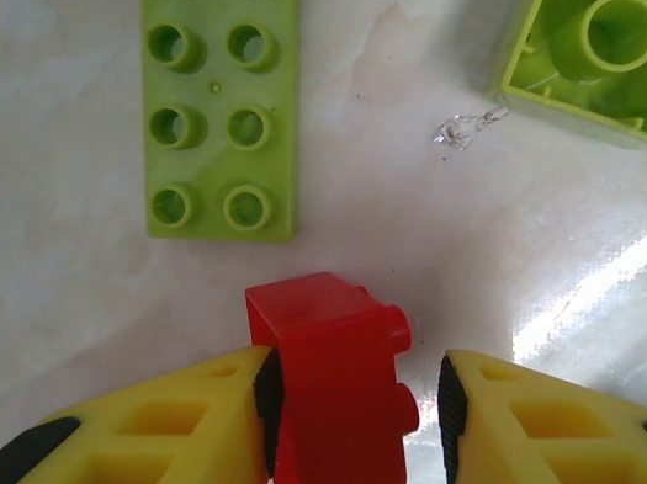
- Range to the red brick at x=334, y=376?
- 8 cm
